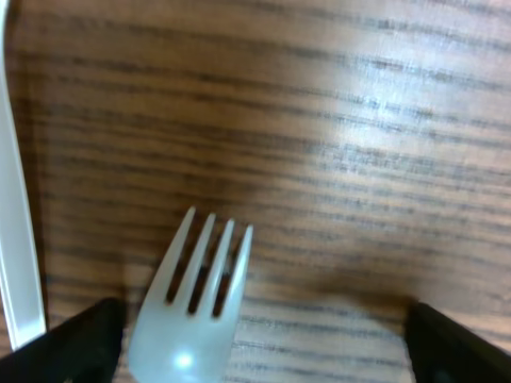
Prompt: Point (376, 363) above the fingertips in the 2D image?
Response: no

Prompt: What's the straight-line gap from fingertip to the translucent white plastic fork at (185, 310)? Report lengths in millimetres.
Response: approximately 21mm

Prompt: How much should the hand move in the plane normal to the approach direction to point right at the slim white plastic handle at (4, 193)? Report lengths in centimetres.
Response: 6.8cm left; 3.2cm up

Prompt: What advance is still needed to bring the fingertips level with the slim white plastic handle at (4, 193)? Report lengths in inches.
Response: approximately 0.4in

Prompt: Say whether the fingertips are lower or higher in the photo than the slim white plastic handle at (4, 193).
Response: lower

